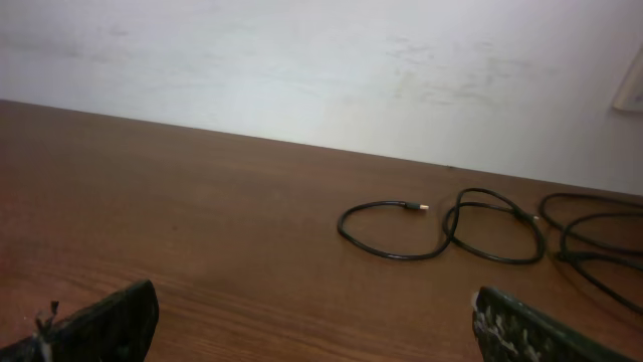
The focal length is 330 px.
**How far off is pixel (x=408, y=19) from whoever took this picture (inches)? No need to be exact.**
It's about 20 in away.

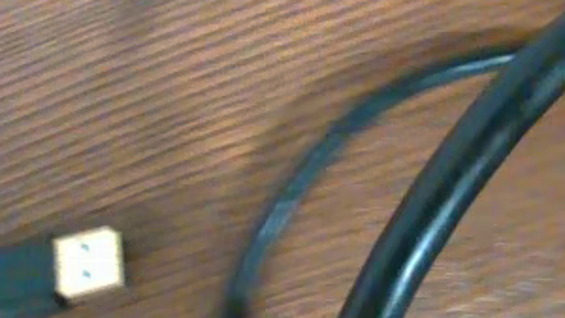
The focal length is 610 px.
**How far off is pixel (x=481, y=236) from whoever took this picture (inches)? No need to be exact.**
It's about 5 in away.

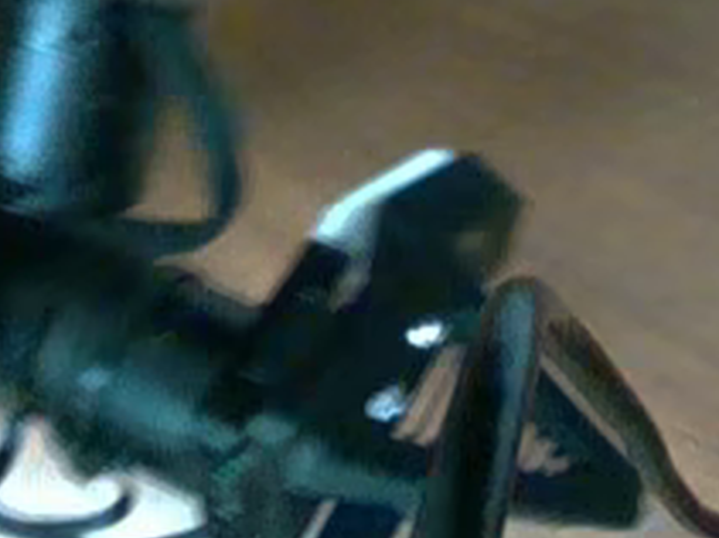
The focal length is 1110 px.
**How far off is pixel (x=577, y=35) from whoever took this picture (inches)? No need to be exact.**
It's about 26 in away.

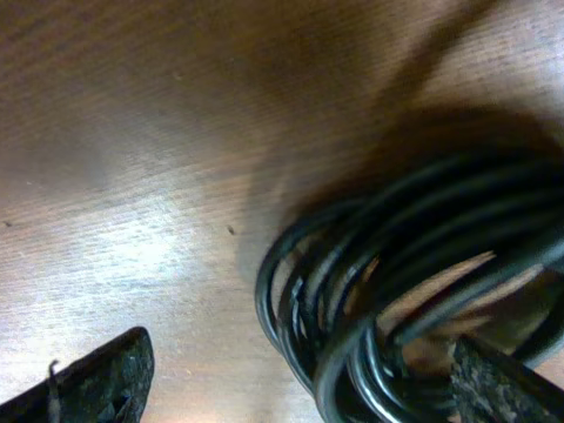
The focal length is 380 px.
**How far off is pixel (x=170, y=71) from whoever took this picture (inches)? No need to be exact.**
It's about 4 in away.

